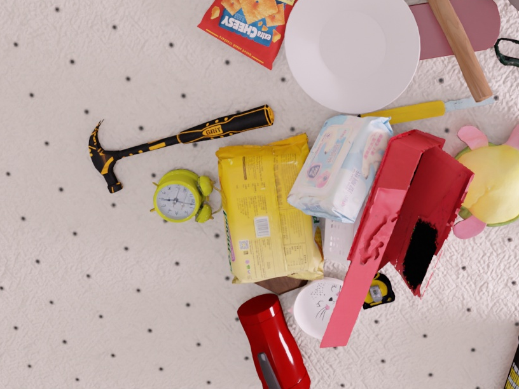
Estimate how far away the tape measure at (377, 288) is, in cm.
102.2
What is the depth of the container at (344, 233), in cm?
97.0
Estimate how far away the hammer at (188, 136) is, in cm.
95.9
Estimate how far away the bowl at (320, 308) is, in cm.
102.3
